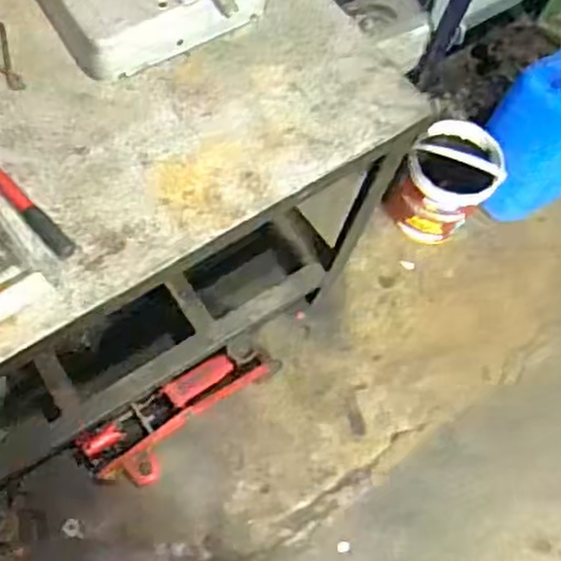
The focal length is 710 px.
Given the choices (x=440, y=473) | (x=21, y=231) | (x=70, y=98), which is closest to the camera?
(x=21, y=231)

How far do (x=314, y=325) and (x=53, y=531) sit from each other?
2.218 feet

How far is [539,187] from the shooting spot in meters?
1.569

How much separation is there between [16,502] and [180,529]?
1.068 ft

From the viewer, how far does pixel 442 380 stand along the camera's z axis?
1.583m

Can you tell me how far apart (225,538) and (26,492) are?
39.5cm

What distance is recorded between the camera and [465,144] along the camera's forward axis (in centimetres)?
152.9

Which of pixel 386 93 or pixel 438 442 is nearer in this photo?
pixel 386 93

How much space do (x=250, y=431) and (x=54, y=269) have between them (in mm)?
740

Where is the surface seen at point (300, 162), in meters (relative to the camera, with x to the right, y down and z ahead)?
(0.020, -0.147, 0.893)

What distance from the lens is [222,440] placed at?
1401 millimetres

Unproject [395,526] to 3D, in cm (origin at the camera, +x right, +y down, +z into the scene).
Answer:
(20.7, 47.2, 146.2)

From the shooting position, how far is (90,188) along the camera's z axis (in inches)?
32.95

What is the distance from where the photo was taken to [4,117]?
0.858 m

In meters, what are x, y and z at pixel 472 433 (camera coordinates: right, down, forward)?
(0.371, 0.306, 1.562)

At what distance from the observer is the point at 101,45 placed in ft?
2.779

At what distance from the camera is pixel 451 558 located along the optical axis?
57.65 inches

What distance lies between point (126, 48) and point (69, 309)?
0.349 m

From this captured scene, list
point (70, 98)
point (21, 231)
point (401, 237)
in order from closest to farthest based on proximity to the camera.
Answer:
point (21, 231) → point (70, 98) → point (401, 237)

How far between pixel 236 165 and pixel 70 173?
0.674 feet

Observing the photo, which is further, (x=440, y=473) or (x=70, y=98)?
(x=440, y=473)

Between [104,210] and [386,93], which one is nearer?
[104,210]

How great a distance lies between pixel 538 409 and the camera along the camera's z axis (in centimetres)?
160.3
